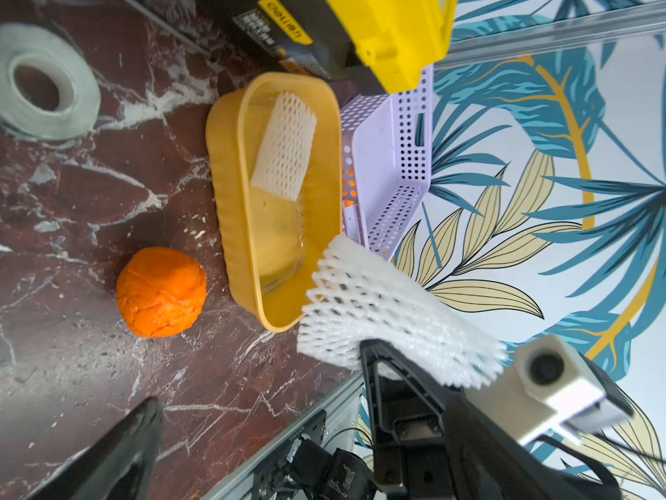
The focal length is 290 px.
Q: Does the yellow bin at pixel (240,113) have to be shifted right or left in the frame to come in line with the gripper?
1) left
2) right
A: 2
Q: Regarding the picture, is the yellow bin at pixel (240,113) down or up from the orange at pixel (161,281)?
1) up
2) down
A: 1
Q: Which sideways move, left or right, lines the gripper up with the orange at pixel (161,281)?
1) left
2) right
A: 1
